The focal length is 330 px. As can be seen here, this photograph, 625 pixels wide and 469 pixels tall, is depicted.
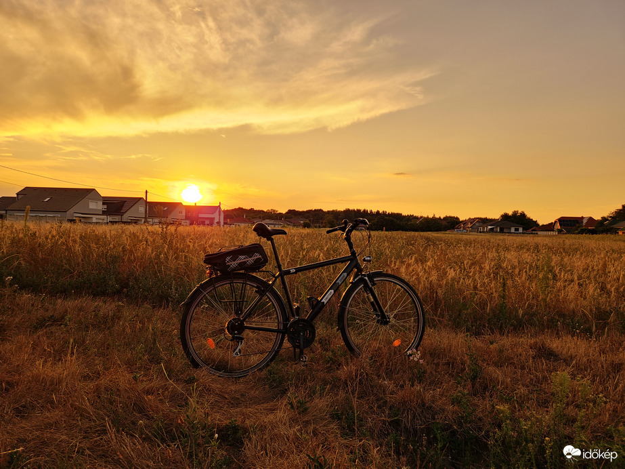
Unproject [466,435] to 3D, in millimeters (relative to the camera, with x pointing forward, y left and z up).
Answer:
(2625, -1215, -1587)

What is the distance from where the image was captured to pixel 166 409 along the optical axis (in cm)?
271

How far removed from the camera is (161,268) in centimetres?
661

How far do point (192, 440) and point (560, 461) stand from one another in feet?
8.47

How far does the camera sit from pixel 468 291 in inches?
218

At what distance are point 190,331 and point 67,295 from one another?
380cm

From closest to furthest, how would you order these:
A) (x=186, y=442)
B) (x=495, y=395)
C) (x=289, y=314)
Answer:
(x=186, y=442), (x=495, y=395), (x=289, y=314)

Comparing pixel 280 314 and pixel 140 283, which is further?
pixel 140 283

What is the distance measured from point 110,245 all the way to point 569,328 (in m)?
9.17

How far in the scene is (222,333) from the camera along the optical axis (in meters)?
3.81

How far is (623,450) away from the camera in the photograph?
2301 mm

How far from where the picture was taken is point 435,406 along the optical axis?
291 centimetres

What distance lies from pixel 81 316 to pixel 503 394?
5.28 m

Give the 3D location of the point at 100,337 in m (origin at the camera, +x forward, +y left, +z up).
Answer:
(4.05, 2.58, -1.26)

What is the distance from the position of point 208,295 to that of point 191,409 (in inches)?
50.4

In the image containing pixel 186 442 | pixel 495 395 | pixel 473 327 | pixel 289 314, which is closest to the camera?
pixel 186 442

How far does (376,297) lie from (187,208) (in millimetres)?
79280

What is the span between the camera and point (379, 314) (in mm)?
4027

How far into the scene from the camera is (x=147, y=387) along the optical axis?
3008mm

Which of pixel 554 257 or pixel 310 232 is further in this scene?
pixel 310 232

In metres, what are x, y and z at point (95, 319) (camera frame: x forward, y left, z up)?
(4.68, 3.05, -1.20)

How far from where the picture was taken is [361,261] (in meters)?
3.97

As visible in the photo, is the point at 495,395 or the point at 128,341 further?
the point at 128,341
